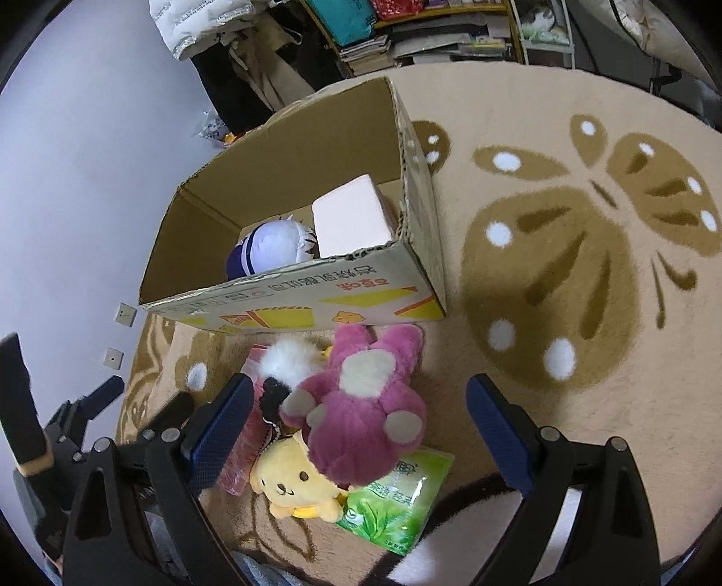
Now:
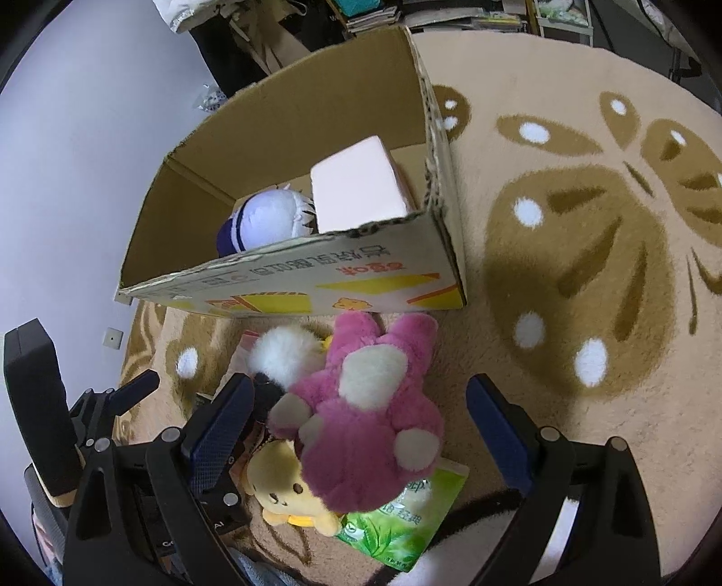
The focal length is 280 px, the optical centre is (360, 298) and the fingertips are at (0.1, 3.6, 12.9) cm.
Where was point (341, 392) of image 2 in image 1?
[341, 386]
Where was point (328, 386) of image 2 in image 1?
[330, 381]
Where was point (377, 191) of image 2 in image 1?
[367, 222]
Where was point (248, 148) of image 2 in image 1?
[254, 182]
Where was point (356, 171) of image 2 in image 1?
[350, 206]
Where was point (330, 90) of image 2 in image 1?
[326, 134]
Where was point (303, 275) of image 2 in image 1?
[310, 290]
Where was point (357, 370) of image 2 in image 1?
[354, 369]
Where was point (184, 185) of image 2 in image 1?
[196, 214]
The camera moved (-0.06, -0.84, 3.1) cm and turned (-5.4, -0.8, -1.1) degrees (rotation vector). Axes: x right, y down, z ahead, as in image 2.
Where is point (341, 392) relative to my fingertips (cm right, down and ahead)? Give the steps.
Same point in image 1: (341, 386)
Lens distortion: small
Corrected for the turn = (341, 386) rotated by (5.4, 0.8, 1.1) degrees = (344, 357)
Parallax in y = 357 - 392 = -35 px
Pixels from centre = 357 - 298 = 59 px
Depth = (focal length × move down - pixels from centre × move ahead) / parallax = (280 × (-0.84) - 59 × 3.1) / (-35) = (-235.2 - 182.9) / (-35) = -418.1 / (-35) = 11.9 cm
Right of the camera ≈ -0.8 cm
Down from the camera ≈ 4.2 cm
From the fingertips = (right, down, depth) - fingertips = (-0.8, 4.2, 11.9) - (0.1, 3.6, 12.9) = (-0.9, 0.6, -1.0) cm
Is that point where the fingertips would close? yes
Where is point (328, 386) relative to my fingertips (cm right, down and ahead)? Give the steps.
Same point in image 1: (330, 381)
Lens distortion: small
Corrected for the turn = (330, 381) rotated by (5.4, 0.8, 1.1) degrees = (333, 352)
Parallax in y = 352 - 386 = -34 px
Pixels from centre = 352 - 298 = 54 px
Depth = (focal length × move down - pixels from centre × move ahead) / parallax = (280 × (-0.84) - 54 × 3.1) / (-34) = (-235.2 - 167.4) / (-34) = -402.6 / (-34) = 11.8 cm
Right of the camera = (x - centre x) × depth / focal length = (328 - 360) × 11.8 / 280 = -1.3 cm
Down from the camera = (y - centre y) × depth / focal length = (386 - 298) × 11.8 / 280 = 3.7 cm
From the fingertips = (right, down, depth) - fingertips = (-1.3, 3.7, 11.8) - (0.1, 3.6, 12.9) = (-1.4, 0.1, -1.1) cm
Is that point where the fingertips would close? yes
